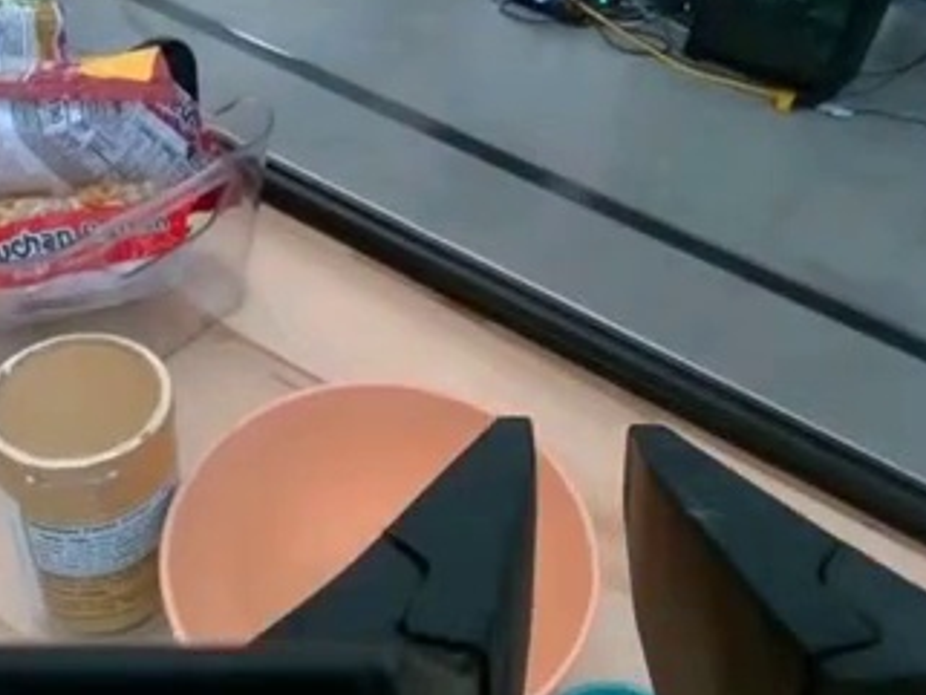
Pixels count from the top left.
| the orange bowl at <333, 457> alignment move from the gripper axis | left 78 millimeters and down 136 millimeters |
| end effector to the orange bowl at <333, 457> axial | 238 millimeters |
